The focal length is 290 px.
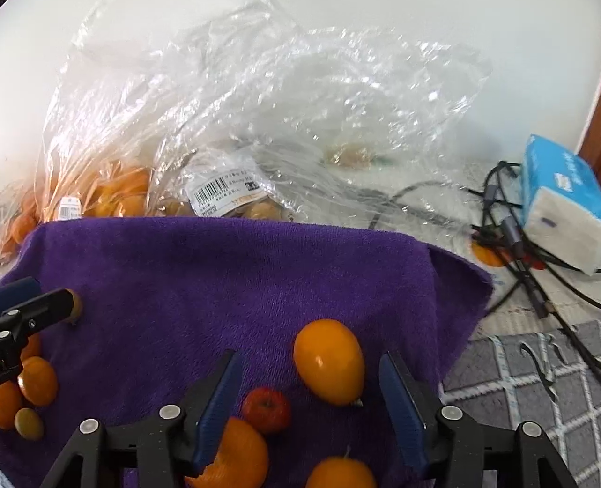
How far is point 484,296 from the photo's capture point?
14.3cm

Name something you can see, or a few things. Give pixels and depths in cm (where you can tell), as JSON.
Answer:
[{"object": "small red fruit", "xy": [266, 410], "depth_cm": 10.9}, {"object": "blue tissue pack", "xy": [567, 207]}, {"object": "oval orange fruit", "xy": [329, 360], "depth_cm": 11.6}]

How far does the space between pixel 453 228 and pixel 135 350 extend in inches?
9.30

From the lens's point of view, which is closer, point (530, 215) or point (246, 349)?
point (246, 349)

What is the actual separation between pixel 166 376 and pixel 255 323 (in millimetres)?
61

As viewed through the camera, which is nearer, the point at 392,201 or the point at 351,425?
the point at 351,425

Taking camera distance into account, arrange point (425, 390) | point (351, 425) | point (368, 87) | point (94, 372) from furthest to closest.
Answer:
point (368, 87) → point (94, 372) → point (351, 425) → point (425, 390)

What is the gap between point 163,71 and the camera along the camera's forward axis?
20.4 centimetres

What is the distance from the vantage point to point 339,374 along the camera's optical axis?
4.44 inches

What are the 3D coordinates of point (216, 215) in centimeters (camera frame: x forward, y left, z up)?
(19.0, 5.7, 2.0)

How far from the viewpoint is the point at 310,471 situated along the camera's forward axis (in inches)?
4.00

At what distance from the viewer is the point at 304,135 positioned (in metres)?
0.215

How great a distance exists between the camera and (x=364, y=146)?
0.728 ft

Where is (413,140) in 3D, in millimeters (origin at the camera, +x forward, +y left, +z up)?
(210, -89, 85)

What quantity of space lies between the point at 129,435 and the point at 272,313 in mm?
109

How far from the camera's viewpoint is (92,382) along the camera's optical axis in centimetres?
13.2

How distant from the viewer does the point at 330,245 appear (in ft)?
0.512

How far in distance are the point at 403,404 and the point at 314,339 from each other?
0.183 feet
